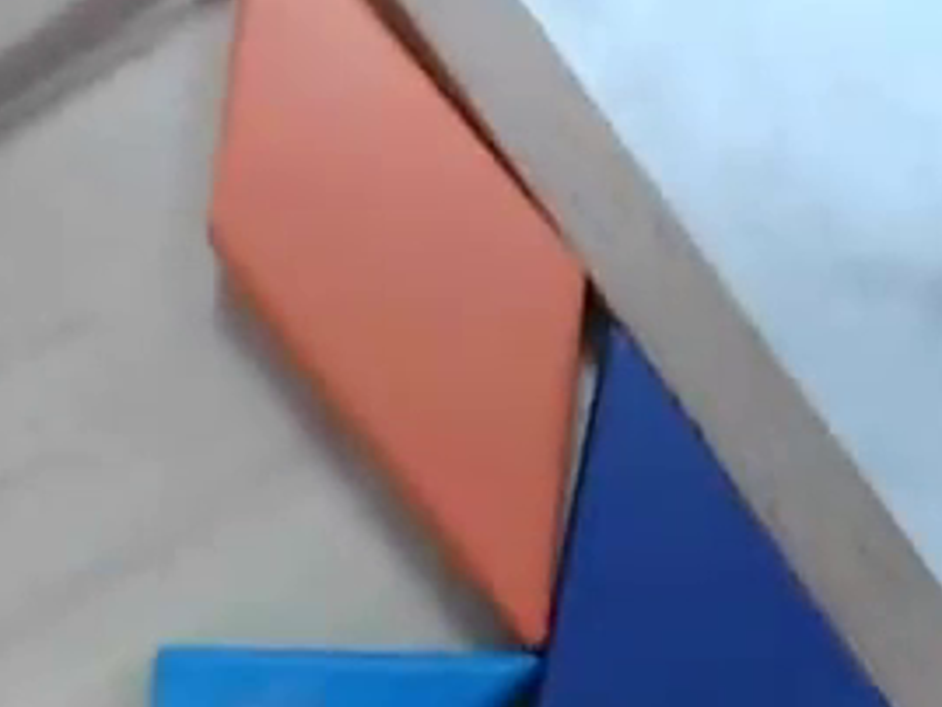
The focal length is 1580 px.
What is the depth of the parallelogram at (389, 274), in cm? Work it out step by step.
Physical size ≈ 2.6 cm
Edges: (288, 358), (510, 176)
Size in pixels = sqrt((510 - 288)^2 + (358 - 176)^2) = 287 px
Depth = focal length * physical size / size in pixels = 1580 * 2.6 / 287 = 14.3 cm
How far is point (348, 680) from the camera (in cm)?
13.9
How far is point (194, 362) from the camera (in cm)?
15.3
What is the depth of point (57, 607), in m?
0.151
